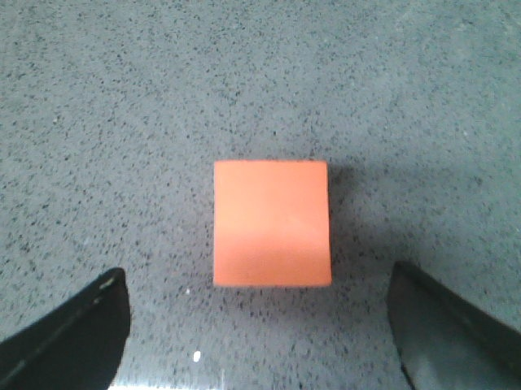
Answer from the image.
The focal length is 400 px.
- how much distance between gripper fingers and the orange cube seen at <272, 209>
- It measures 9.2 cm.
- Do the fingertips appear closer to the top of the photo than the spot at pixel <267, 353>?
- Yes.
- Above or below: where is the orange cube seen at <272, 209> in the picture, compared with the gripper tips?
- In the picture, the orange cube seen at <272, 209> is above the gripper tips.
